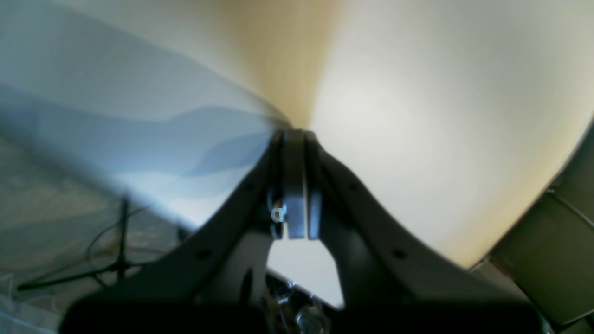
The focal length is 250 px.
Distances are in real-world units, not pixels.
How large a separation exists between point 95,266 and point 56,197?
0.46 metres

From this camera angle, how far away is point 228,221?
0.221ft

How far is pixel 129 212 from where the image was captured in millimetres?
1036

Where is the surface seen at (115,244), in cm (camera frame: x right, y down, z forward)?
(-80.3, 33.9, 111.4)

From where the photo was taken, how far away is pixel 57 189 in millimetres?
839

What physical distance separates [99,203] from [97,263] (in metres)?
0.39

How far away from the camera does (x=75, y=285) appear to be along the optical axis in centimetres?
113.4

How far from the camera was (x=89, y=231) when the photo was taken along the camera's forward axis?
1.01 m

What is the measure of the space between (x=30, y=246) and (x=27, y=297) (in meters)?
0.32

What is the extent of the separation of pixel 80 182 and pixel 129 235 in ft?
1.15

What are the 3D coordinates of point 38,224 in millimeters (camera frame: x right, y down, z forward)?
(-918, 203, 885)

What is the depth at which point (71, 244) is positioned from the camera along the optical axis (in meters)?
1.00

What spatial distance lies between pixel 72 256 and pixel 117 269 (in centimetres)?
20.6

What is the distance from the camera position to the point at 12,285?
0.98m

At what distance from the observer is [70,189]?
0.86m

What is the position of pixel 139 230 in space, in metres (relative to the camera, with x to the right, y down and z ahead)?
(-0.698, 0.280, 1.115)

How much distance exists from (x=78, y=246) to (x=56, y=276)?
202mm

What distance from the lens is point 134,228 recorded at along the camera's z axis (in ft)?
3.61
